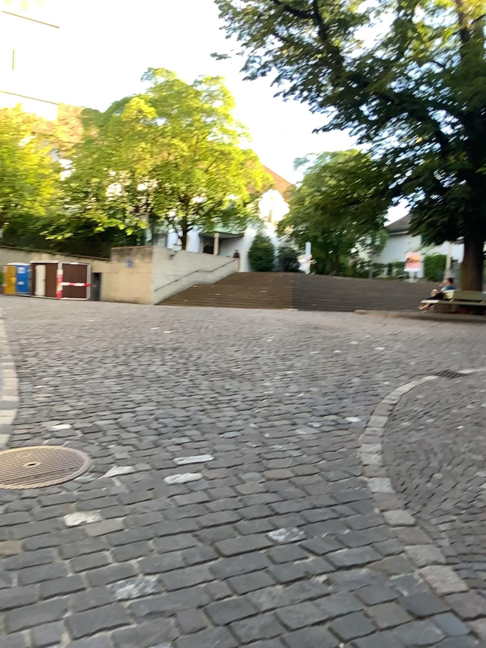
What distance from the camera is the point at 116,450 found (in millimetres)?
3699

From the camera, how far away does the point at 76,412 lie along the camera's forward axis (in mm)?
4516

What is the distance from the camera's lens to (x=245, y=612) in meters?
2.08

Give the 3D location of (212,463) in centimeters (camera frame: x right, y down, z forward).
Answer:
(-19, 97, 356)

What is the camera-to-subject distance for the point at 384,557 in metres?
2.56

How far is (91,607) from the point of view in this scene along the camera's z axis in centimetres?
206

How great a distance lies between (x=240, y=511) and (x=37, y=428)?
6.51 ft

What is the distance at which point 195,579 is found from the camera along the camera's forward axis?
2277 mm

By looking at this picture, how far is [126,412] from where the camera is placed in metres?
4.57

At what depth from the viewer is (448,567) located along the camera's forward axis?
2.48 meters

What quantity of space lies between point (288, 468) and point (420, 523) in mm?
951

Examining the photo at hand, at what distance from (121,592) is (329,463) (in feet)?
6.24

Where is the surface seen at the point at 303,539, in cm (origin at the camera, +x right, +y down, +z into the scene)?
(31, 110, 267)

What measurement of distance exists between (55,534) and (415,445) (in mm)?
2672

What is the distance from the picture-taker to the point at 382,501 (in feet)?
10.4

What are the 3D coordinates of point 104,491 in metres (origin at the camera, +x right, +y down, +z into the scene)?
(-0.79, 0.99, 3.06)
